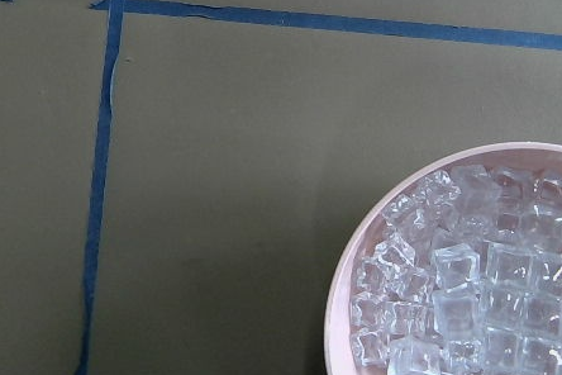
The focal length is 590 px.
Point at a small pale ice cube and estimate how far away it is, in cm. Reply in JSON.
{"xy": [370, 342], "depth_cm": 34.7}
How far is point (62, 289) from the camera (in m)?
0.409
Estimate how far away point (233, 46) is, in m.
0.401
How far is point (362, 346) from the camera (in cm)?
34.6
